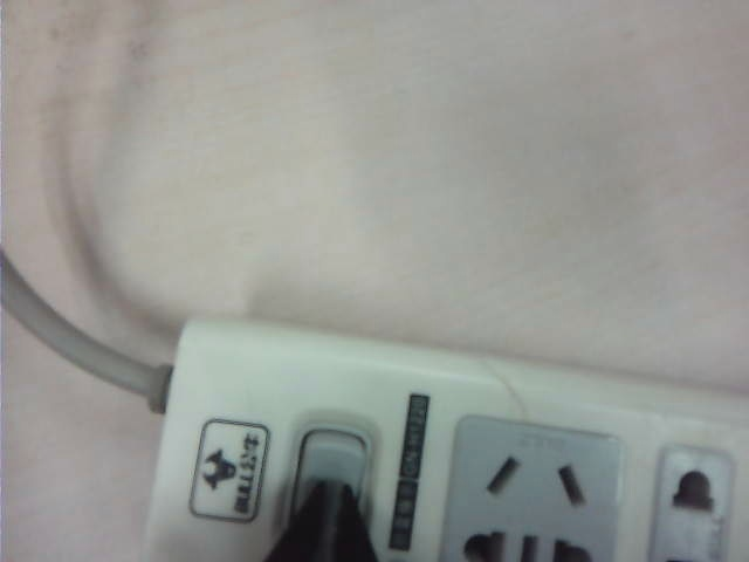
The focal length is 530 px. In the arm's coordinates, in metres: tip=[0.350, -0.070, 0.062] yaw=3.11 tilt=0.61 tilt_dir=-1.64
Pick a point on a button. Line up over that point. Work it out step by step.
Button: at (330, 470)
Going straight down, the gripper lands at: (342, 453)
Error right in the picture ≈ 0.000 m
Error up in the picture ≈ 0.005 m (as if seen from straight overhead; perspective puts the point's pixel below the landing spot)
Picture right, in the arm's axes = (cos(yaw), sin(yaw)) = (cos(3.11), sin(3.11)) = (-1.000, 0.032)
Picture up, in the arm's axes = (-sin(yaw), cos(yaw)) = (-0.032, -1.000)
Move = error right × picture right + error up × picture up = 0.000 × (-1.000, 0.032) + 0.005 × (-0.032, -1.000) = (0.000, -0.005) m
Goal = tip + move = (0.350, -0.070) + (0.000, -0.005) = (0.350, -0.075) m
Length of the move = √(0.000² + (-0.005)²) = 0.005 m
Lined up before moving (within 0.02 m)? 0.005 < 0.02, so yes
